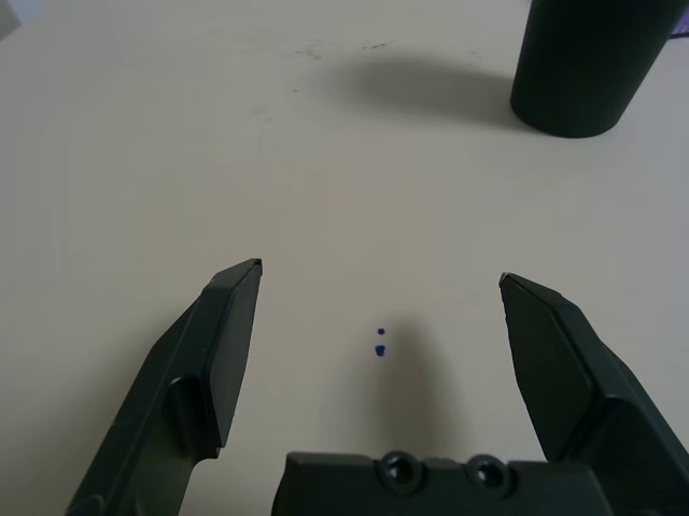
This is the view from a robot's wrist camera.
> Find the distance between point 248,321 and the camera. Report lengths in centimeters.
About 11.3 cm.
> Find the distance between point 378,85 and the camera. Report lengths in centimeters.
About 25.9 cm.
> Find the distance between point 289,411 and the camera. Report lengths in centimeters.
About 13.1 cm.
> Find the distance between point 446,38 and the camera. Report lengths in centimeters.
About 30.0 cm.
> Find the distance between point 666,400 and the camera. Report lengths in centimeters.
About 12.9 cm.
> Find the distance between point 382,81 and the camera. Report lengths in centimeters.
About 26.3 cm.
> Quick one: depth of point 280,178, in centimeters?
About 20.5 cm.
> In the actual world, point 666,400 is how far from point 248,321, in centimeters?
About 12.9 cm.
